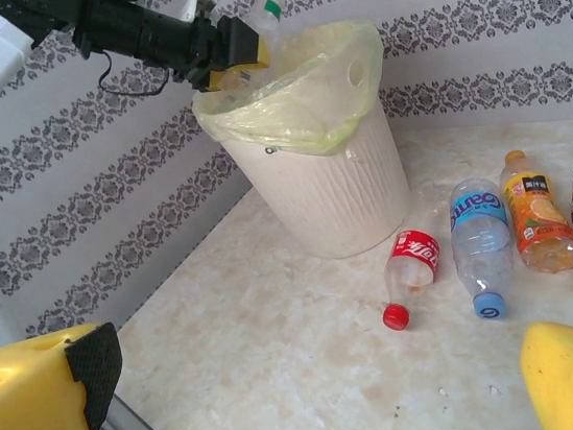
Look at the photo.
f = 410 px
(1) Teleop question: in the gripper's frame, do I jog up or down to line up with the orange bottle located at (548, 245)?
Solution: down
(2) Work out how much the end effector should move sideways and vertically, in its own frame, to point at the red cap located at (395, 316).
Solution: 9.2 centimetres right, 27.3 centimetres down
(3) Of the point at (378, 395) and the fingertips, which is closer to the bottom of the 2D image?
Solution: the point at (378, 395)
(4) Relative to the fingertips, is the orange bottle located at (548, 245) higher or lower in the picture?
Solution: higher
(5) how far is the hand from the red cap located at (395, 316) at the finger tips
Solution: 41.5 centimetres
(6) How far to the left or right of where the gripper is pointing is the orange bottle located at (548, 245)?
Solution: 25.9 centimetres right
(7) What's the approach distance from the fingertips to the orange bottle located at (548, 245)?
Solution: 31.3 centimetres
